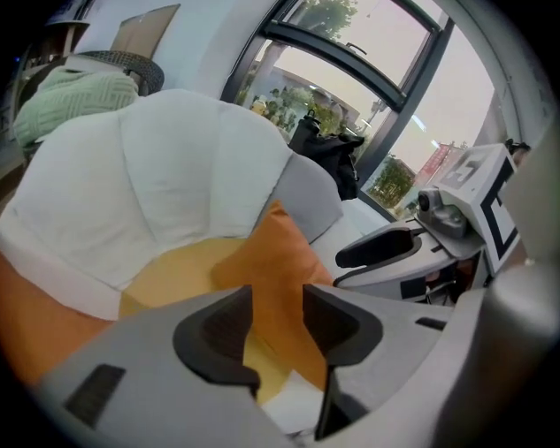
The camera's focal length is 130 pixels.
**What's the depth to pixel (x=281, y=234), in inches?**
It's about 7 inches away.

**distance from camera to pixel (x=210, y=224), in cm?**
That's 33 centimetres.

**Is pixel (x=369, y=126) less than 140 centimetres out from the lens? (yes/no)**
yes

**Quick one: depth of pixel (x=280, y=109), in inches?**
It's roughly 26 inches from the lens.

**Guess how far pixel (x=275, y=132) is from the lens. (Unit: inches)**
I'd estimate 14 inches.

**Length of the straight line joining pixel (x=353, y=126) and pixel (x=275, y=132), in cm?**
roughly 64 centimetres

